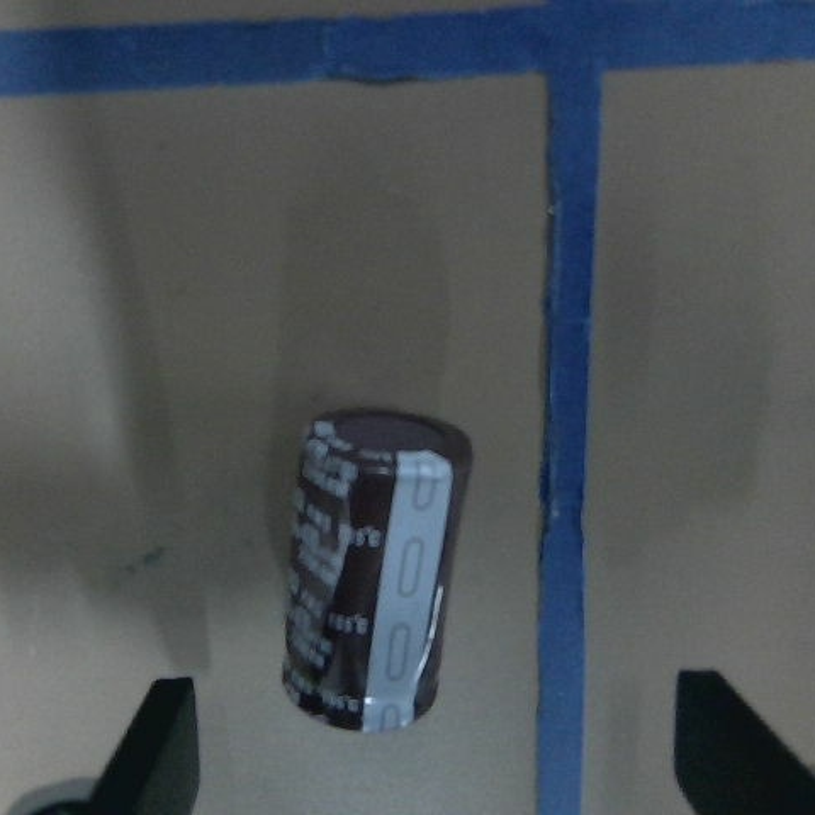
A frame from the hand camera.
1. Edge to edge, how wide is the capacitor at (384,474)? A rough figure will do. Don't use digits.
three centimetres
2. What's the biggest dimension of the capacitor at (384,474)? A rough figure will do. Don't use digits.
six centimetres
